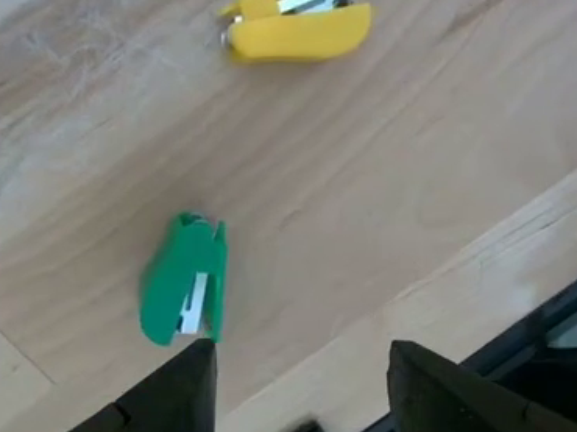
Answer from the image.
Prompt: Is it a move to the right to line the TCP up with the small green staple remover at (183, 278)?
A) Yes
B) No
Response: B

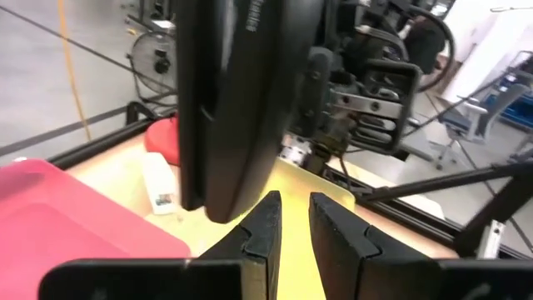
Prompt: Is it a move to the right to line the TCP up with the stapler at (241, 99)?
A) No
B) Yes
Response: A

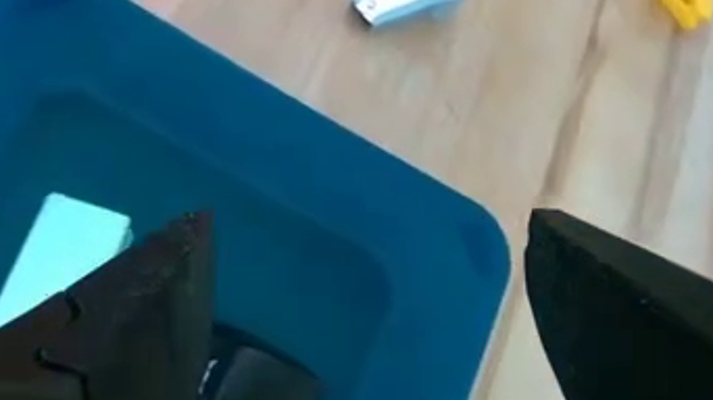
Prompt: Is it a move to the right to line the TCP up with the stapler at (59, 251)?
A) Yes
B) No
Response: B

